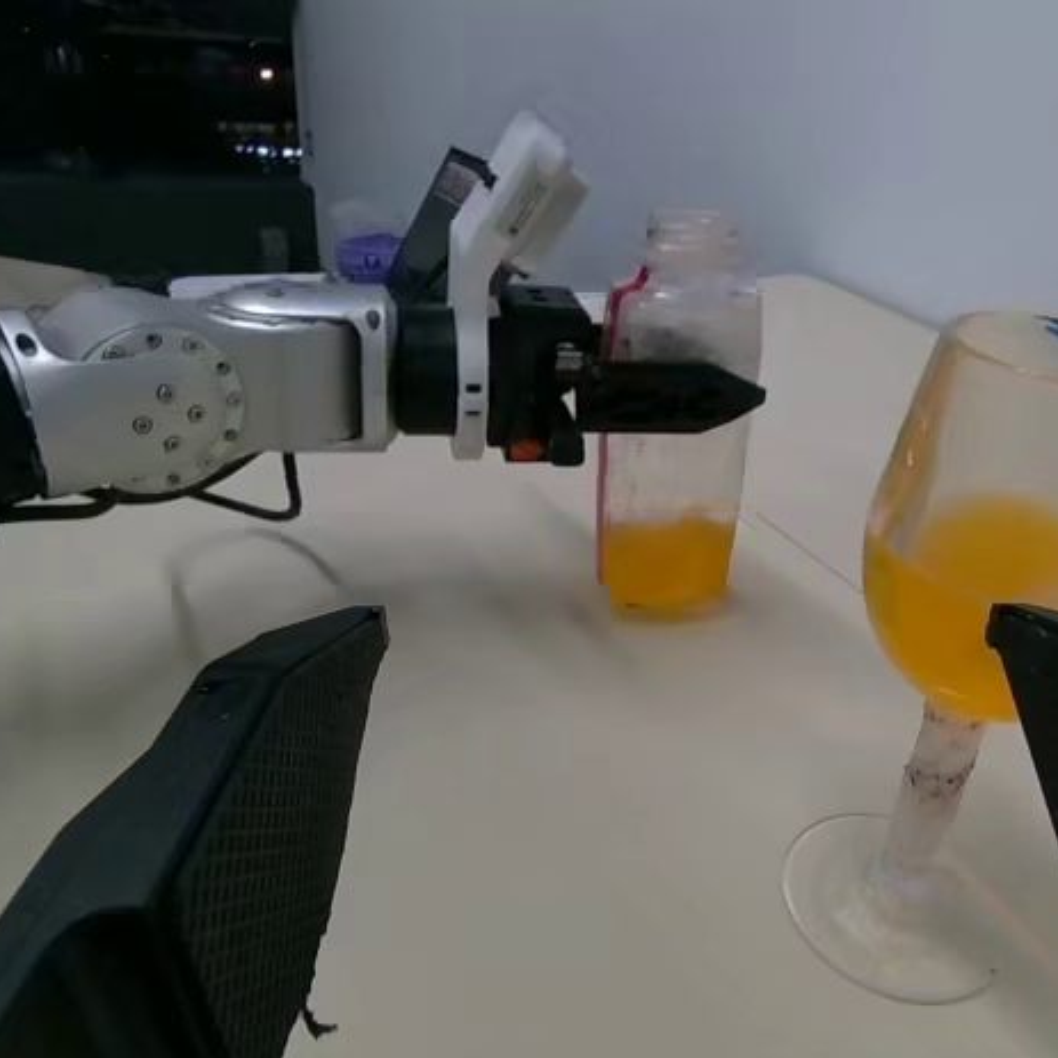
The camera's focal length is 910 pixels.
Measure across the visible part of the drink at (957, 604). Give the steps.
Physical size ≈ 5.0 cm
Opposite edges: (900, 671), (1043, 505)
Size in pixels = √((1043 - 900)² + (671 - 505)²) = 219 px
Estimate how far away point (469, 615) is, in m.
0.381
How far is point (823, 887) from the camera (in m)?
0.272
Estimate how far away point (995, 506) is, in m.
0.185
